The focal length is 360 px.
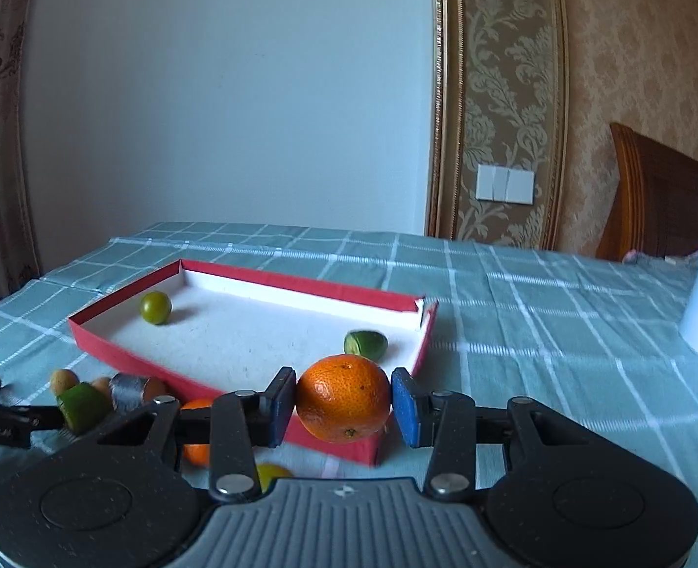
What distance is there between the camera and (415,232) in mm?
957

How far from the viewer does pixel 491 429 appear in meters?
0.08

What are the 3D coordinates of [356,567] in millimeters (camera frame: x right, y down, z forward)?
(1, 38, 38)

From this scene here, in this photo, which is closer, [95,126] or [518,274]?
[518,274]

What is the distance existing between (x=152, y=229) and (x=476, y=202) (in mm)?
790

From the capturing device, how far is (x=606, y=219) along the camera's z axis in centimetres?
99.7

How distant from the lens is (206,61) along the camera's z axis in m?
0.78

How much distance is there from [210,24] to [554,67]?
92.8 centimetres

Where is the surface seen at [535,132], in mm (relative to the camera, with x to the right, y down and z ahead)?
(497, -405, 831)

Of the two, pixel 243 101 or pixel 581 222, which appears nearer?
pixel 243 101

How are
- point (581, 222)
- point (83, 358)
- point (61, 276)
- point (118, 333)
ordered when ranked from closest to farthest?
point (83, 358), point (118, 333), point (61, 276), point (581, 222)

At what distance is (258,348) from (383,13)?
0.87m

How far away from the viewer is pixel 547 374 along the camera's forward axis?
0.980 feet

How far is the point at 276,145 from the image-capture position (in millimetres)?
875

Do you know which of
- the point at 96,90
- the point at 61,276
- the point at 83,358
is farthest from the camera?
the point at 96,90

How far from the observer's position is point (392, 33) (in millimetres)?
766

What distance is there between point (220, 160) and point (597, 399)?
0.93 metres

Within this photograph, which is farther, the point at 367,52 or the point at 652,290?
the point at 367,52

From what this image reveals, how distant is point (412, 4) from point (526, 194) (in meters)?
0.59

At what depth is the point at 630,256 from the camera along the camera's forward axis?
0.85 m

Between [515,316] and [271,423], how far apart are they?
38.4cm

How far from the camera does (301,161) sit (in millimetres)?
896

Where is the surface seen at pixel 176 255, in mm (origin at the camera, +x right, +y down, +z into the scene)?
(-288, -48, 564)
